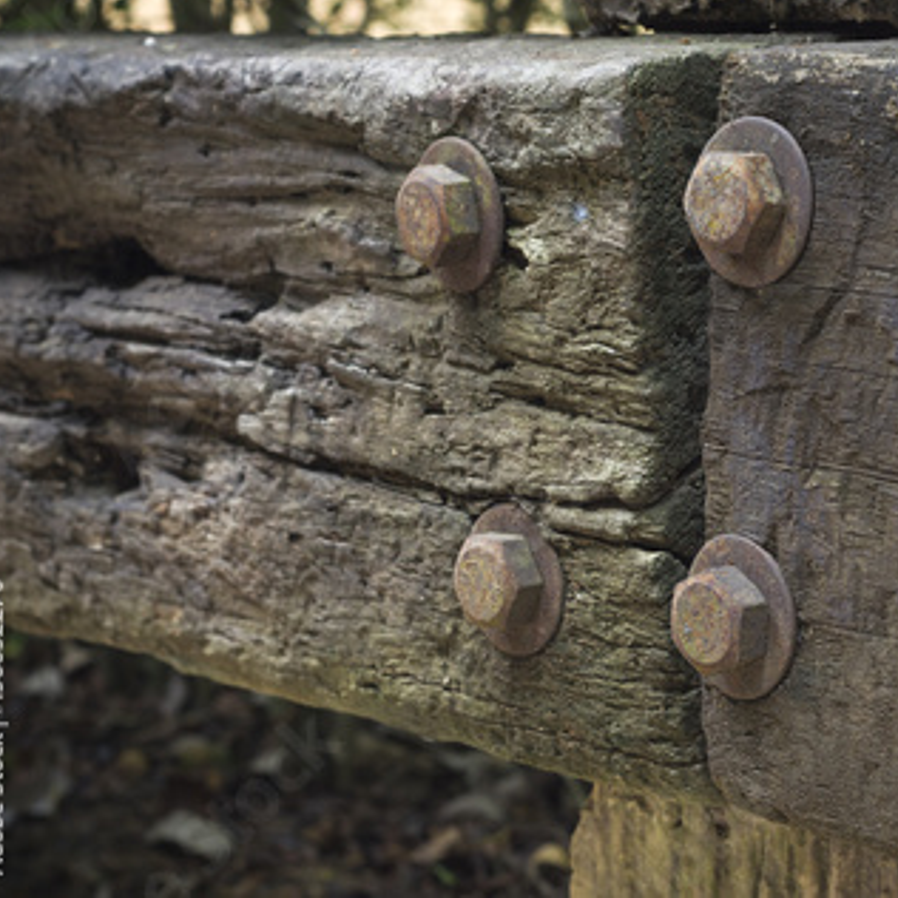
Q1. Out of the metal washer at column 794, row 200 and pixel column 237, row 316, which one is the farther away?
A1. pixel column 237, row 316

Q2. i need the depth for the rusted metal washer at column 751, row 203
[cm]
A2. 70.0

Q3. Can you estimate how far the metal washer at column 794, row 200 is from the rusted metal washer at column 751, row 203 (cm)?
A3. 1.4

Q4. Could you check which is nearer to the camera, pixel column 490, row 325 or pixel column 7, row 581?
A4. pixel column 490, row 325

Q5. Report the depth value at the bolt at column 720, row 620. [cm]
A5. 72.0

